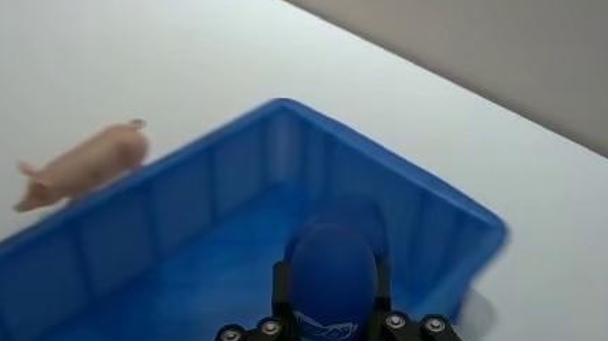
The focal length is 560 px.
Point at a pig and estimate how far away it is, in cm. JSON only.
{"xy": [114, 152], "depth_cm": 37.6}
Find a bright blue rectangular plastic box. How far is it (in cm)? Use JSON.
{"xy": [67, 334], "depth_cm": 30.5}
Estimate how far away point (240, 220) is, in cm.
38.1
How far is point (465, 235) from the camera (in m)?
0.315
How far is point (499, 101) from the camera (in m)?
0.536
